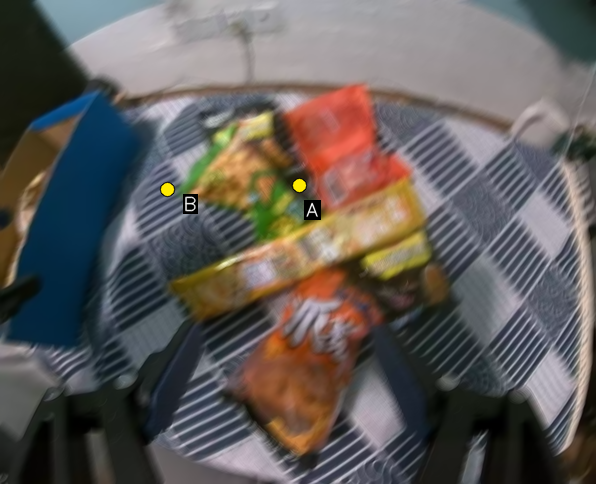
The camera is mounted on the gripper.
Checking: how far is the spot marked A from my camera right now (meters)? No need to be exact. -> 0.28 metres
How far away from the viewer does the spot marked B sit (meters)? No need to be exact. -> 0.28 metres
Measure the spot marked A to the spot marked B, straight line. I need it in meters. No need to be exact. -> 0.15 metres
